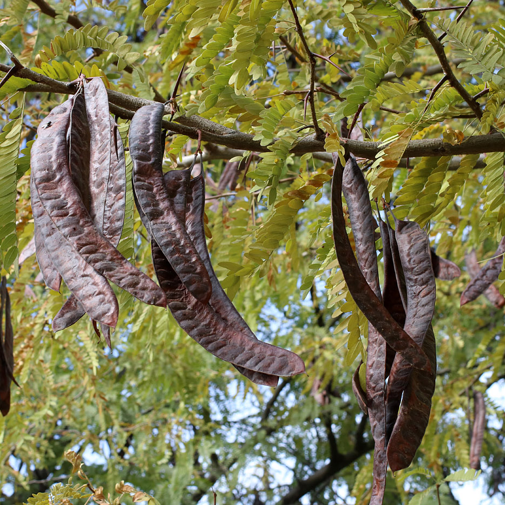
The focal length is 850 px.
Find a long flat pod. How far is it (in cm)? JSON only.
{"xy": [375, 340], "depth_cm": 64.6}
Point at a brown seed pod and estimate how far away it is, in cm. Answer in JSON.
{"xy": [414, 306], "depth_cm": 63.8}
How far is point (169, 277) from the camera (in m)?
0.586
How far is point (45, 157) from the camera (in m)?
0.610
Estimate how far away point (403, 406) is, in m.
0.620
